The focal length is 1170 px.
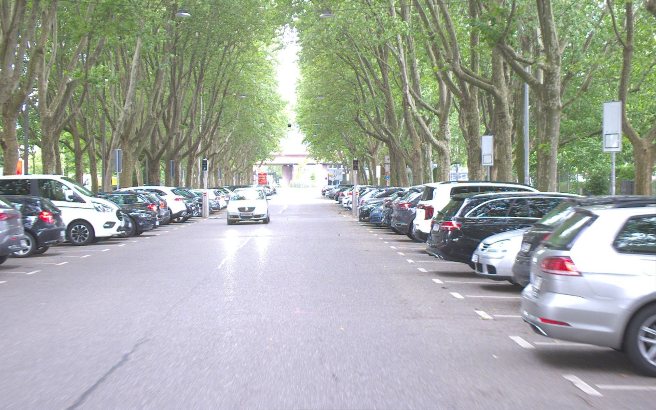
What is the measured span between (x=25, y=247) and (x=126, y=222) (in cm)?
979

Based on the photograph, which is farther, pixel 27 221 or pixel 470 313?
pixel 27 221

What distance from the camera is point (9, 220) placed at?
2204 centimetres

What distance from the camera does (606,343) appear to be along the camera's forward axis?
9443 mm

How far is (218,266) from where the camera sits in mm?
21602

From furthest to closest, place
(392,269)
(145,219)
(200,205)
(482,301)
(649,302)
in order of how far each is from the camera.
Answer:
1. (200,205)
2. (145,219)
3. (392,269)
4. (482,301)
5. (649,302)

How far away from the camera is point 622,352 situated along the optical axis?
9491 millimetres

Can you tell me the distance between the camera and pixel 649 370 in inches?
371

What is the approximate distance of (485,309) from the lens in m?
14.9

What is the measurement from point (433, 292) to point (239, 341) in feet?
19.5

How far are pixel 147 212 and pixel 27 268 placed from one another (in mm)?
14154

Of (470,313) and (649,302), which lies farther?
(470,313)

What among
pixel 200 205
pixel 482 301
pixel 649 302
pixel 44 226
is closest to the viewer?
pixel 649 302

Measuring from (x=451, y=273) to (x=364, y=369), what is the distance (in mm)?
11152

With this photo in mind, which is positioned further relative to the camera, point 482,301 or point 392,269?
point 392,269

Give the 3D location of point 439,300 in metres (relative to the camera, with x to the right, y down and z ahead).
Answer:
(1.53, 1.33, 15.68)

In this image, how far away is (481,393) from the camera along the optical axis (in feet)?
28.5

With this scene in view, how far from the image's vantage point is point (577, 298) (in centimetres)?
954

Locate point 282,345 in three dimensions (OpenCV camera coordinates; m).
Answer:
(-0.41, 1.36, 11.02)

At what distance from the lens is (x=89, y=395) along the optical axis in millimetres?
8521

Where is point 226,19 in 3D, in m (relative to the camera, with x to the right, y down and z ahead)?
(-6.26, -11.34, 73.81)

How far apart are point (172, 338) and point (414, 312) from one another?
3752mm

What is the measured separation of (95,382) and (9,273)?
41.2 feet
